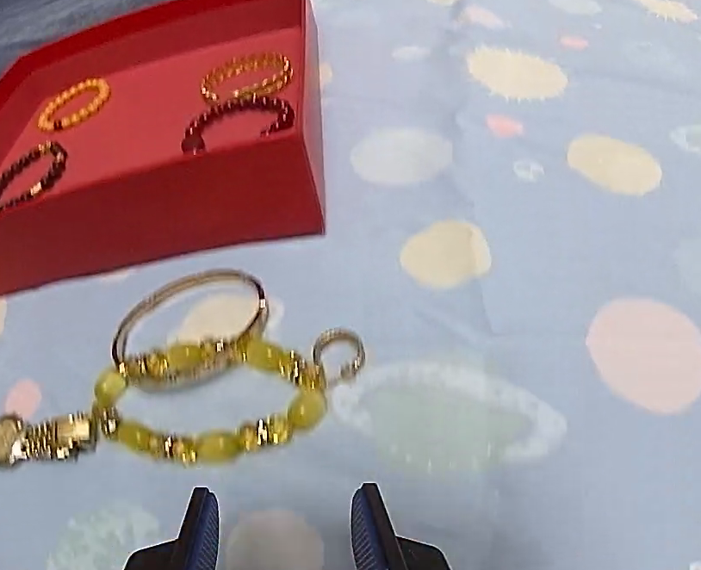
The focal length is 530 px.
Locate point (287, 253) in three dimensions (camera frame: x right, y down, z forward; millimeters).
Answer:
(-25, -13, 216)

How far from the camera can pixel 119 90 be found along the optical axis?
0.359 meters

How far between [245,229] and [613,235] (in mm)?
150

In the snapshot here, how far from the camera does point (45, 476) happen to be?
0.163 metres

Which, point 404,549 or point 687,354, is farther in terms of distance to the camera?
point 687,354

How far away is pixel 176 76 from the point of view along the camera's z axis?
352mm

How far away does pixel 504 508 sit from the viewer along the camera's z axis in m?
0.138

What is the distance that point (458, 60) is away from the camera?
302mm

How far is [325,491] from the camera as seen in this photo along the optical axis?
0.489 ft

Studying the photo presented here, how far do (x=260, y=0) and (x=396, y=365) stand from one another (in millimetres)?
309

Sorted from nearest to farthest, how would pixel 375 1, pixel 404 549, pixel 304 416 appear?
pixel 404 549, pixel 304 416, pixel 375 1

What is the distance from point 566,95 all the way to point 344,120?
12.6 cm

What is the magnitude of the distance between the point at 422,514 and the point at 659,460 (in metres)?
0.077

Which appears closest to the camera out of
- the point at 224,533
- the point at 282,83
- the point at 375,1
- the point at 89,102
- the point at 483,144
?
the point at 224,533

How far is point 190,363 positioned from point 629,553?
6.22 inches

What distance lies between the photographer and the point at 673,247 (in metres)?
0.193

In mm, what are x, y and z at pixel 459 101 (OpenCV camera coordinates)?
(60, -100, 273)

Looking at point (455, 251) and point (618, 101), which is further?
point (618, 101)

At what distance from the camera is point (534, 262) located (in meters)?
0.195

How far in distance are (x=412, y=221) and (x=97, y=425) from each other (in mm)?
146

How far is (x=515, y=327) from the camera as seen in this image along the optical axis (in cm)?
17.8

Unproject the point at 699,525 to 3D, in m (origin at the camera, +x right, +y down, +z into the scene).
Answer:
(0.108, 0.065, 0.123)

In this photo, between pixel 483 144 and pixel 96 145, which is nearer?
pixel 483 144
